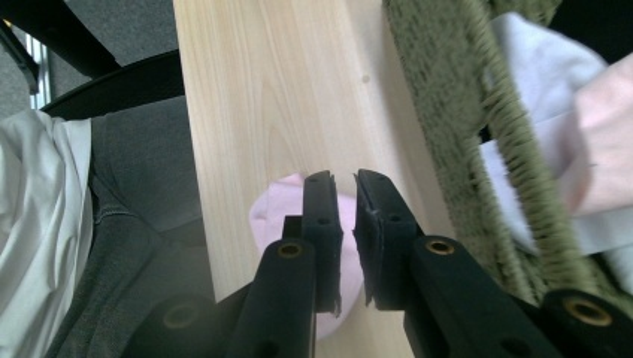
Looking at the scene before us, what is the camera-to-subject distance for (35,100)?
1.167 metres

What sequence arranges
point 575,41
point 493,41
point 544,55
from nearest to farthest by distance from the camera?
point 493,41 → point 544,55 → point 575,41

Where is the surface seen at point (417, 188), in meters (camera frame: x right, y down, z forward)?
(0.072, 0.007, 0.230)

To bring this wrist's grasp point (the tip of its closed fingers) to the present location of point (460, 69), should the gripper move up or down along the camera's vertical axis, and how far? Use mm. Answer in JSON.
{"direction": "up", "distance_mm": 55}

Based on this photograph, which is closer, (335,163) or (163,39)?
(335,163)

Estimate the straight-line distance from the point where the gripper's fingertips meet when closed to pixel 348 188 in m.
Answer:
0.128

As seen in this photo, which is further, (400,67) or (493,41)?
(400,67)

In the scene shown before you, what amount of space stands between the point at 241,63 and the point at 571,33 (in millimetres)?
243

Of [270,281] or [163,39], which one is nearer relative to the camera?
[270,281]

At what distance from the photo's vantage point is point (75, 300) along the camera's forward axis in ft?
1.007

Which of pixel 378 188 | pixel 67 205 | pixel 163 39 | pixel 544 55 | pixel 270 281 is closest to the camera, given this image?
pixel 270 281

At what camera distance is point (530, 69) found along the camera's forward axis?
7.65 inches

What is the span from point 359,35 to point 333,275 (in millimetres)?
230

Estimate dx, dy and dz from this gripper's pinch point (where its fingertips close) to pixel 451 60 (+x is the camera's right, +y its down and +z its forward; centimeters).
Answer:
(5.5, -6.2, 4.0)

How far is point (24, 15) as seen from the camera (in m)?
0.402

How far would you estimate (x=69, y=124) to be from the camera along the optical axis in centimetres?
39.4

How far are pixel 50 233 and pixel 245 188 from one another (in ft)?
0.632

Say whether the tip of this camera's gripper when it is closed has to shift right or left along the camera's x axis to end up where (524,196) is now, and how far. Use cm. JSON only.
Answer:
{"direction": "right", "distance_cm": 6.5}

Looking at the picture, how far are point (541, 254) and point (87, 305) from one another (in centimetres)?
37.8

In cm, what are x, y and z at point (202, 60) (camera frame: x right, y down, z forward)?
(-10.0, -10.4, 28.4)

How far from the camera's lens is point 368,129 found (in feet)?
0.804

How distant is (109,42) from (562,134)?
140.0 cm

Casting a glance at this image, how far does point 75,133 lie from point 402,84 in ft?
1.239

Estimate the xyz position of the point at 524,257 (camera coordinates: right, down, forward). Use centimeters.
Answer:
(13.1, 4.9, 20.2)

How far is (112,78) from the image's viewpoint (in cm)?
50.8

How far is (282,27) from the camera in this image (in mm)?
275

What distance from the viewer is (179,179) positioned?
0.373 m
